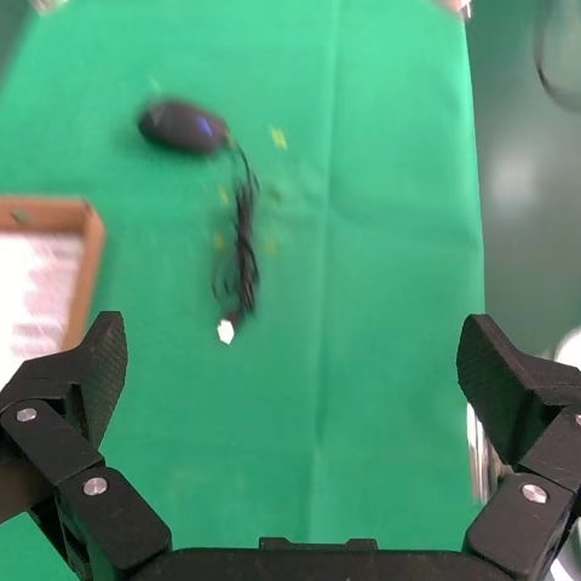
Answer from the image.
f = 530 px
Prompt: How wide should I open the fingers to get around the mouse? A rough figure will do.
Response: 5 cm

Prompt: Estimate the physical length of the mouse from the picture. A rough figure will do.
Response: 10 cm

Prompt: Need depth of the mouse from the camera. A rough figure will do.
Response: 57 cm

